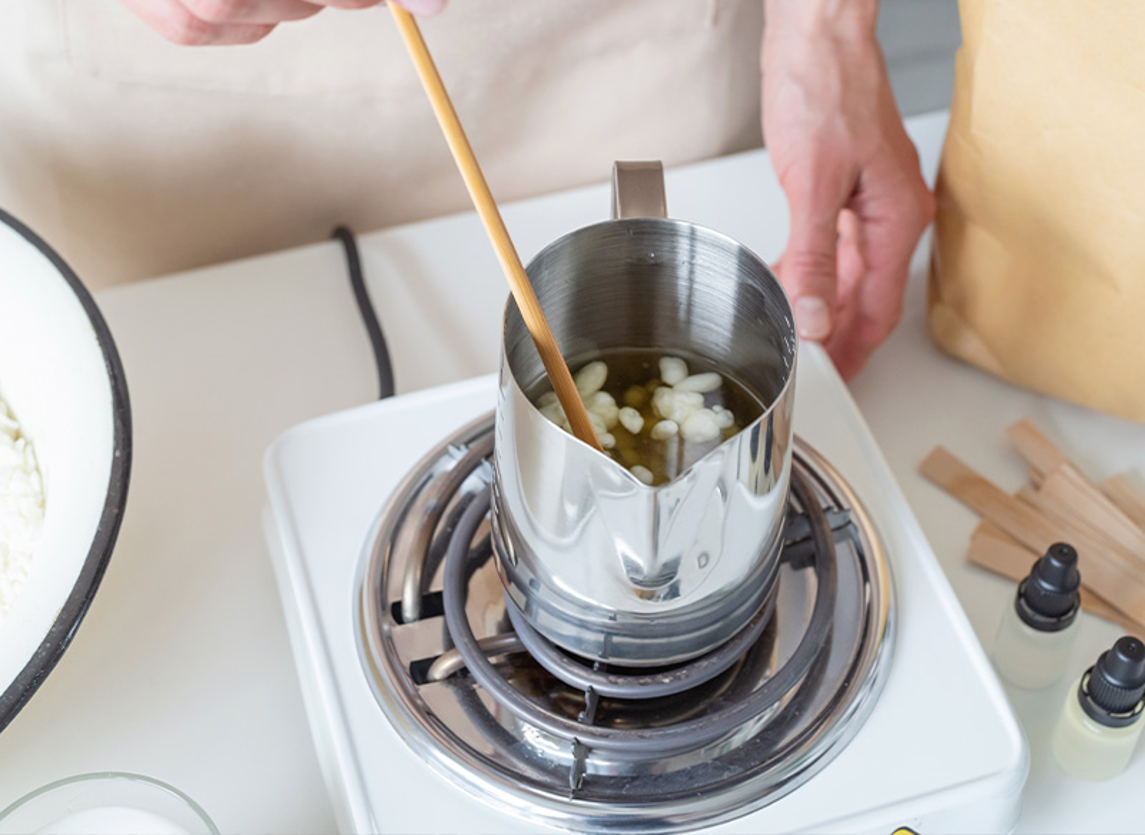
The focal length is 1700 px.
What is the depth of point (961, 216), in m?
0.726
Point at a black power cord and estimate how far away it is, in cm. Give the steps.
Location: (367, 311)
Endpoints: (342, 227), (391, 396)
Size in pixels = √((391 - 342)² + (396 - 227)²) = 176 px
True size ≈ 7.8 cm
Distance = focal length × true size / size in pixels = 1700 × 7.8 / 176 = 75.3 cm
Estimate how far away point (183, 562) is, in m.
0.676
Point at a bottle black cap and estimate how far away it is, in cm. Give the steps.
Location: (1051, 590)
Endpoints: (1038, 629), (1066, 544)
Size in pixels = √((1066 - 1038)² + (629 - 544)²) = 89 px
True size ≈ 3.2 cm
Distance = focal length × true size / size in pixels = 1700 × 3.2 / 89 = 61.1 cm
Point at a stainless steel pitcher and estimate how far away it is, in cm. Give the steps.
Location: (587, 499)
Endpoints: (630, 662), (660, 168)
Size in pixels = √((660 - 630)² + (662 - 168)²) = 495 px
True size ≈ 15.9 cm
Distance = focal length × true size / size in pixels = 1700 × 15.9 / 495 = 54.6 cm
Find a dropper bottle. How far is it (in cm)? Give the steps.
Location: (1041, 622)
Endpoints: (1018, 686), (1066, 544)
Size in pixels = √((1066 - 1018)² + (686 - 544)²) = 150 px
True size ≈ 5.4 cm
Distance = focal length × true size / size in pixels = 1700 × 5.4 / 150 = 61.2 cm
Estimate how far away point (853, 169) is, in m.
0.764
